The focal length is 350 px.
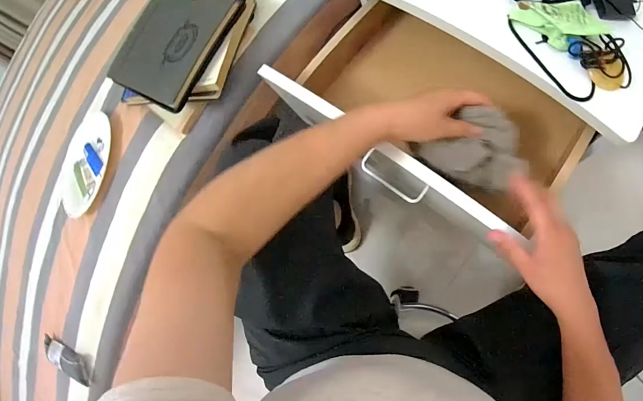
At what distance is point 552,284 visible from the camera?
279mm

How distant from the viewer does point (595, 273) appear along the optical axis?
12.62 inches

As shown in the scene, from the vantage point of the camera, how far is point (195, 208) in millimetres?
296

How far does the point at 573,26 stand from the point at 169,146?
590 millimetres

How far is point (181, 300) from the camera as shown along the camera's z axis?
0.868 ft

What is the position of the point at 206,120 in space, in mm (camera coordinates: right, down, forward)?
(-184, -123, 523)

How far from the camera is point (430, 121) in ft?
1.132

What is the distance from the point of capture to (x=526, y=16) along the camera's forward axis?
1.088ft

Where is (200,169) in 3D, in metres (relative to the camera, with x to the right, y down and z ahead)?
(-0.197, -0.049, 0.542)

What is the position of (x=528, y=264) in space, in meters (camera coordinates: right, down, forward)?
(0.197, 0.062, 0.293)

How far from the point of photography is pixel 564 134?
0.434m

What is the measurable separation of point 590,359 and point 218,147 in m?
0.577

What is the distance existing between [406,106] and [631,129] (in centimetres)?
27.6

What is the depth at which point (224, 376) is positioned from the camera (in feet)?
0.839

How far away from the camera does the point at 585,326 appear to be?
0.262 meters

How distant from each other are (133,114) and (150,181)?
0.505 feet

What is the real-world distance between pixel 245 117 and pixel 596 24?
0.527 metres
